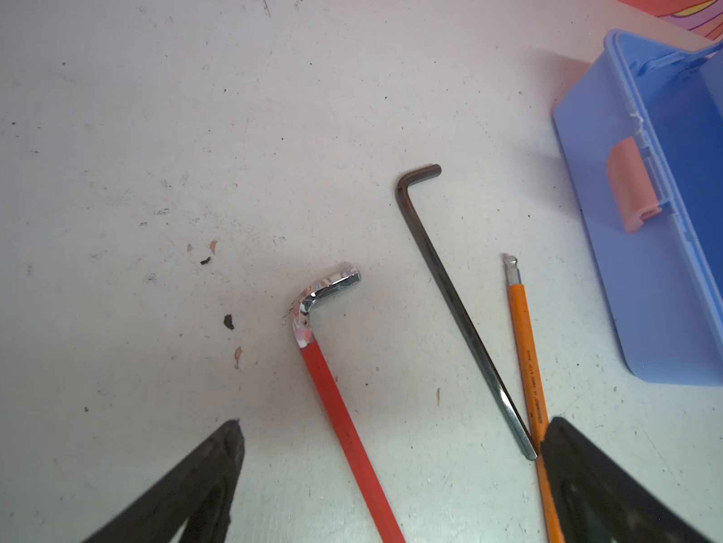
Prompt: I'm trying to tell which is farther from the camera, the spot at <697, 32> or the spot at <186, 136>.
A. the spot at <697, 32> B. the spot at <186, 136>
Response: A

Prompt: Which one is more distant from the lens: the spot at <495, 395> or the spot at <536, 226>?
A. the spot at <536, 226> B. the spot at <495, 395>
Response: A

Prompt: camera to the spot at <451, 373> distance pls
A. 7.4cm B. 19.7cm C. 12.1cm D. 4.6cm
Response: B

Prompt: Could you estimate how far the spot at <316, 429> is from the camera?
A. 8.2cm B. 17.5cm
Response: B

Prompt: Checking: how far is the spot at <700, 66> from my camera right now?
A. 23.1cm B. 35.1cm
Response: A

